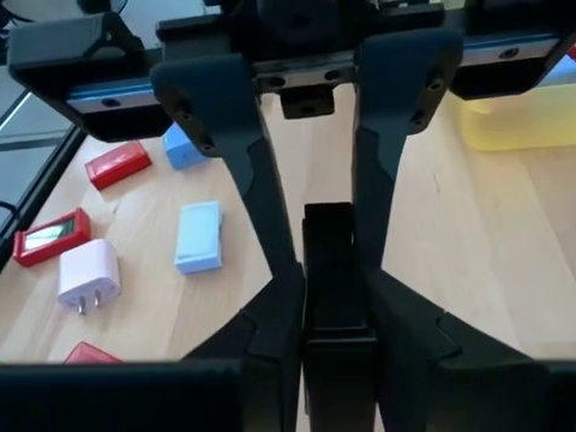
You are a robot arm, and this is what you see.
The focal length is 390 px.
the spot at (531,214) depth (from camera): 11.6 inches
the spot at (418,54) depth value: 4.3 inches
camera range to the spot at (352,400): 3.4 inches
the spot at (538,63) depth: 5.5 inches
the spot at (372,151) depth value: 4.6 inches
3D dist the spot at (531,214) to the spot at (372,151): 9.5 inches
